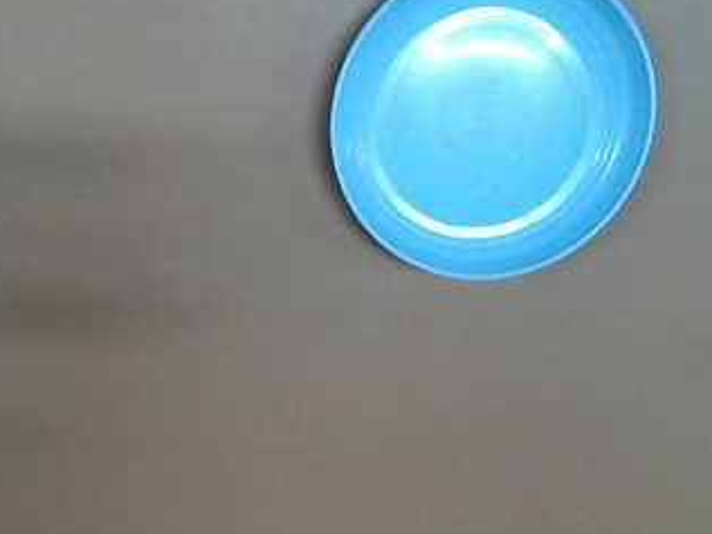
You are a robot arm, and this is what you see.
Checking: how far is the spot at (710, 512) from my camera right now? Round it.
26 in.
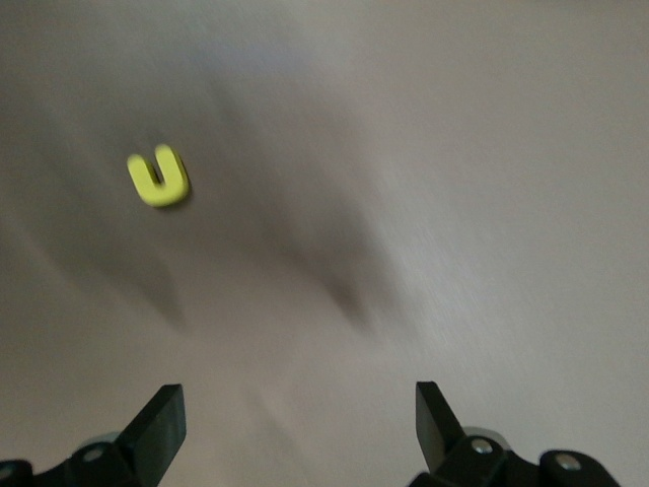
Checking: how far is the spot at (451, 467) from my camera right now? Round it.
4 in.
